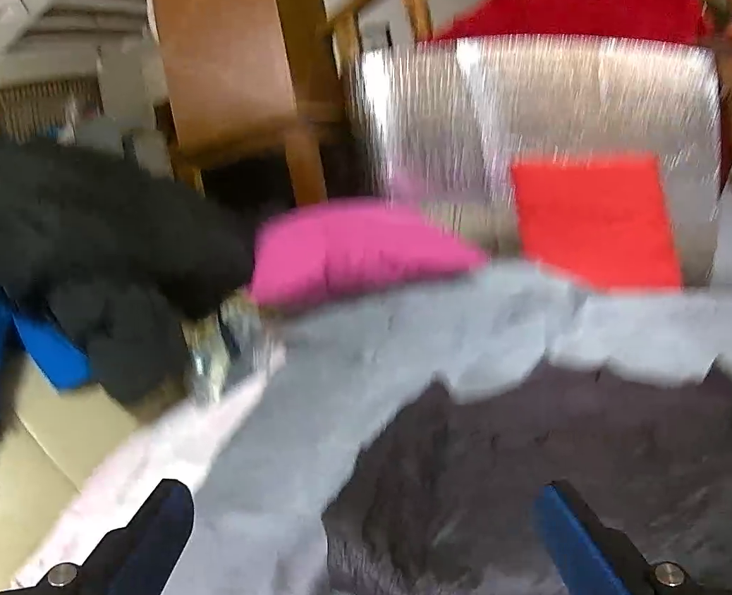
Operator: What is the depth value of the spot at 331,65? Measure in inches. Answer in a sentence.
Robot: From the viewpoint of this photo, the spot at 331,65 is 45.7 in away.
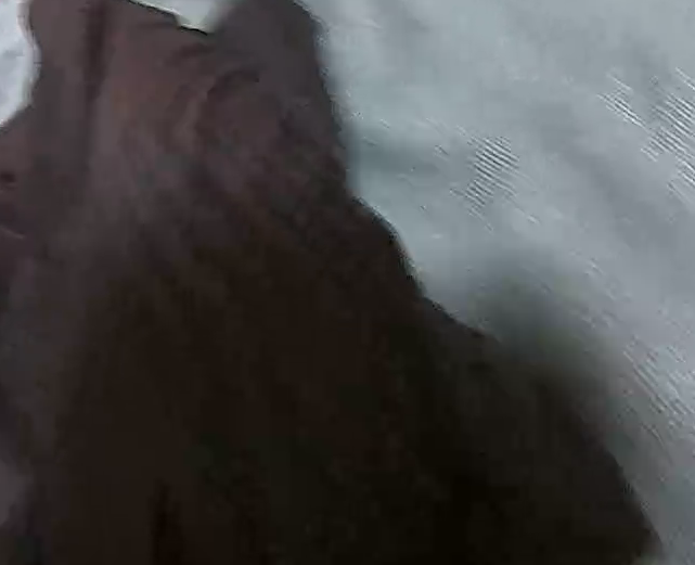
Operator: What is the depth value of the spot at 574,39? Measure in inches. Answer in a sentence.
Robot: From the viewpoint of this photo, the spot at 574,39 is 6.4 in away.
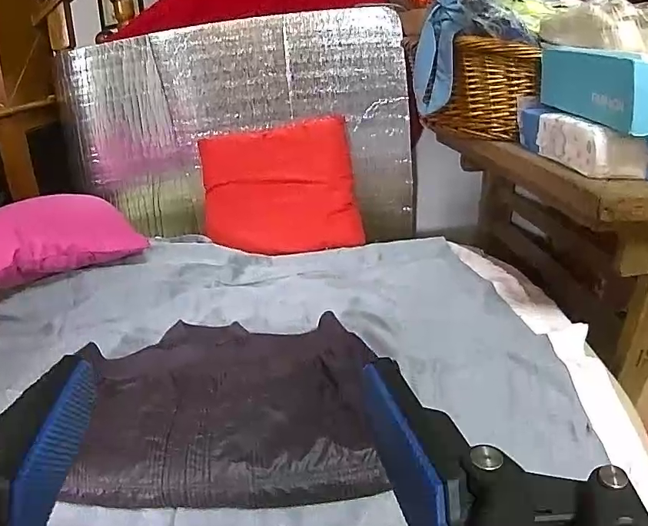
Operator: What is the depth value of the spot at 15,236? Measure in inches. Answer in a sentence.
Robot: From the viewpoint of this photo, the spot at 15,236 is 30.2 in away.
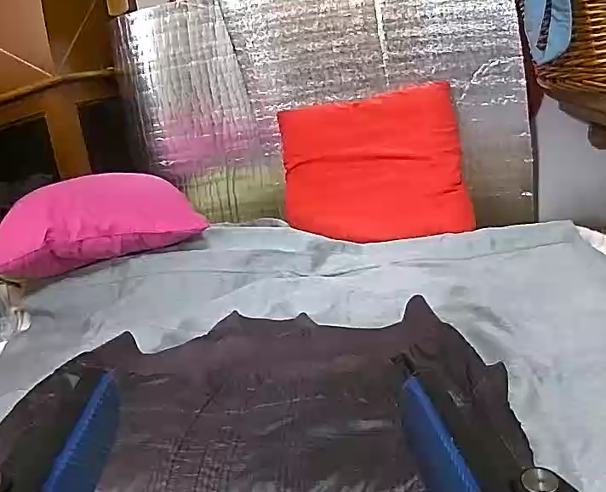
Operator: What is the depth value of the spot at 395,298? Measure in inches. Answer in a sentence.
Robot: From the viewpoint of this photo, the spot at 395,298 is 28.7 in away.
